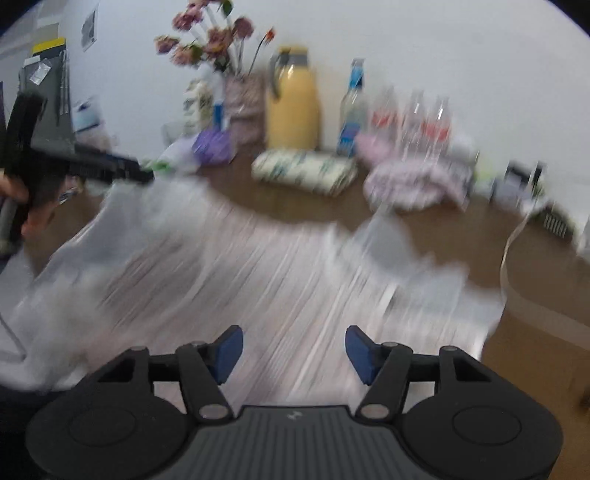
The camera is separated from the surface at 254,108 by 76.7 centimetres.
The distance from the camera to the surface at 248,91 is 72.0 centimetres.
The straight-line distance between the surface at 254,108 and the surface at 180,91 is 52.4 centimetres.
